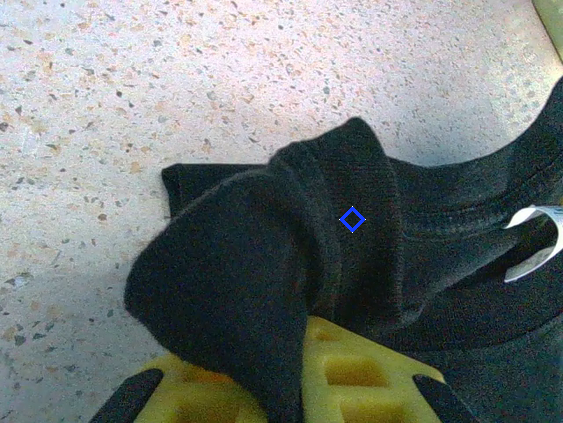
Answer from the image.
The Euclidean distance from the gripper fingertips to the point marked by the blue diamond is 0.037 m.
